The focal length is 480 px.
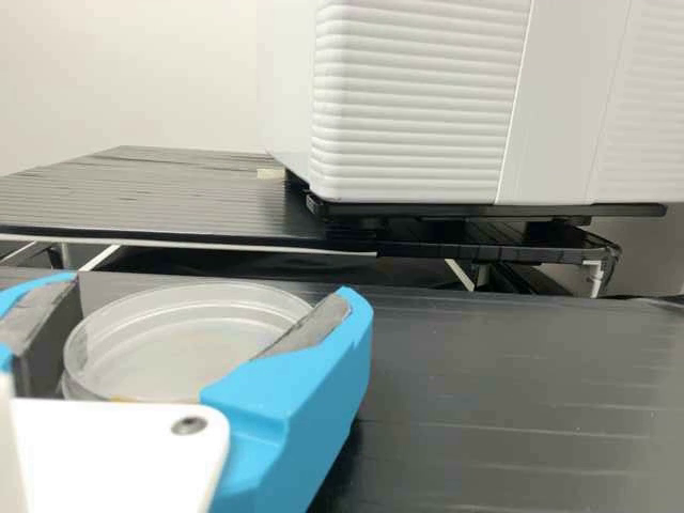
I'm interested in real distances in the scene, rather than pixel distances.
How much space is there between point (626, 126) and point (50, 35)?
98.7 centimetres

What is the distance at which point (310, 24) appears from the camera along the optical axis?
31.3cm

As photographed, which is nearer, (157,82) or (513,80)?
(513,80)

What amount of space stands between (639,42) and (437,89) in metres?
0.14

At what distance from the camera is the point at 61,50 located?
2.997 feet

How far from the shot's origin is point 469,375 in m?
0.21

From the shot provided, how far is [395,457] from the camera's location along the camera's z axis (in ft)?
0.52

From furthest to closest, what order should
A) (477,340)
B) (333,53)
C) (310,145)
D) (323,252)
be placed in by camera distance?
(323,252) > (310,145) > (333,53) > (477,340)

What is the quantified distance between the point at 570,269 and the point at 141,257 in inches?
14.79

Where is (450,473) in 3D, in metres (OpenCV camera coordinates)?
(0.034, 0.069, 0.153)

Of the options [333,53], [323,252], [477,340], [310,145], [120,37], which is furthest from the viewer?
[120,37]

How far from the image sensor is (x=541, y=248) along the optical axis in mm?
394

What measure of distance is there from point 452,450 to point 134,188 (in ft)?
1.63

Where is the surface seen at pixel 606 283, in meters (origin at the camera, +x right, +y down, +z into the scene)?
(0.216, 0.023, 0.395)

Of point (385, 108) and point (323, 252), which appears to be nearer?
point (385, 108)

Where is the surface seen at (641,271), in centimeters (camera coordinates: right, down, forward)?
(28.2, 1.5, 45.5)

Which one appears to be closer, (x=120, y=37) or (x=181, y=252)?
(x=181, y=252)

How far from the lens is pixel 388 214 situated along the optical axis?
1.117ft

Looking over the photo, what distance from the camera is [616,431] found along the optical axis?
0.18 metres

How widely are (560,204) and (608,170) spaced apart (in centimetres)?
4.1

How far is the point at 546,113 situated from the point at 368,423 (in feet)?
0.81

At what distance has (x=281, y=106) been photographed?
0.44 m

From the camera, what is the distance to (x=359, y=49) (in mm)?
278
